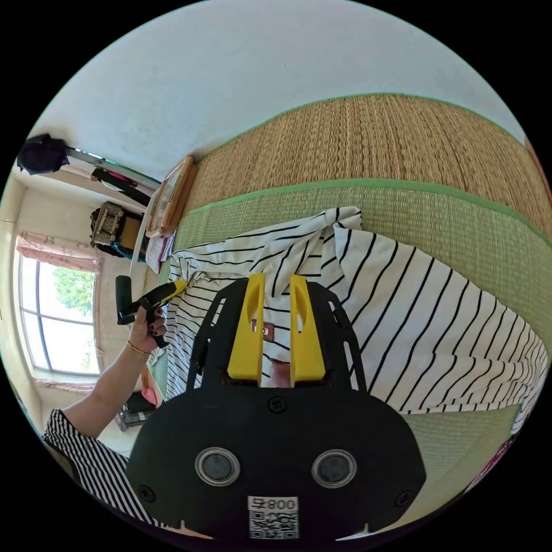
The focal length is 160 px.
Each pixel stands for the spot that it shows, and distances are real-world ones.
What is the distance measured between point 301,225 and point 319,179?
0.082m

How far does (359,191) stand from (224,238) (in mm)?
252

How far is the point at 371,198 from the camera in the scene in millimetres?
159

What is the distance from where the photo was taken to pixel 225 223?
31.5 cm

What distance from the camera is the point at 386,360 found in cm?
12.6

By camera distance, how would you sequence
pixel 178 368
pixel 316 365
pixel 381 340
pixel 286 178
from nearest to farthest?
pixel 316 365
pixel 381 340
pixel 286 178
pixel 178 368

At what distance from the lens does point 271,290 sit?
21.8cm

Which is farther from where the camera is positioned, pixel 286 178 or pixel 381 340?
pixel 286 178

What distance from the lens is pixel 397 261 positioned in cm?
13.3

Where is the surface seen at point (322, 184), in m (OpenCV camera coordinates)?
(0.063, -0.135, 0.198)

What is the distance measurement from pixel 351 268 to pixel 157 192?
0.957 meters

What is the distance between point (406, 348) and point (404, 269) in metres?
0.076

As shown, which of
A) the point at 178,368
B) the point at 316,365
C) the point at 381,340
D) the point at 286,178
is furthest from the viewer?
the point at 178,368

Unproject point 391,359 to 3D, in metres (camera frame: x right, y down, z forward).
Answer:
(0.111, 0.076, 0.123)

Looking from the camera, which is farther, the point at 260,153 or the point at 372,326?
the point at 260,153

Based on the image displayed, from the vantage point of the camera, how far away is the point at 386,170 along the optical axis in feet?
0.489

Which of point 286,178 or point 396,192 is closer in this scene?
point 396,192

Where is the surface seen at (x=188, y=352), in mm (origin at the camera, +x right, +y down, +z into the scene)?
(-219, 174, 337)

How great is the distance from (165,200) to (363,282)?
76.7cm

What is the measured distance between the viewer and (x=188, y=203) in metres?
0.465

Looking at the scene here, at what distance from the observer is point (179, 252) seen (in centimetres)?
38.8

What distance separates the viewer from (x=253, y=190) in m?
0.280
